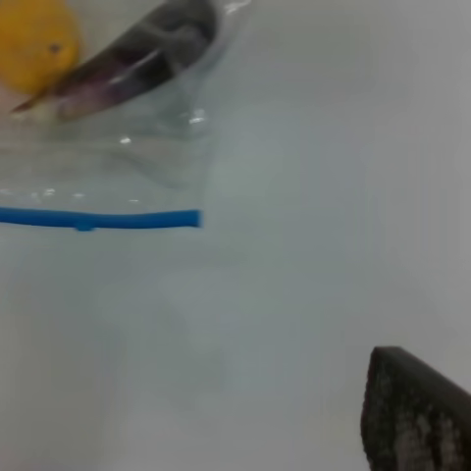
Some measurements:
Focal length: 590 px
Q1. Please estimate how far the bag @ [39, 158] lies ahead of the gripper tips along its pointing axis. In millimetres, please.
A1. 365 millimetres

Q2. Where is the bag @ [39, 158] left-right relative to the gripper fingers, and how far in millimetres?
A2. left by 96 millimetres

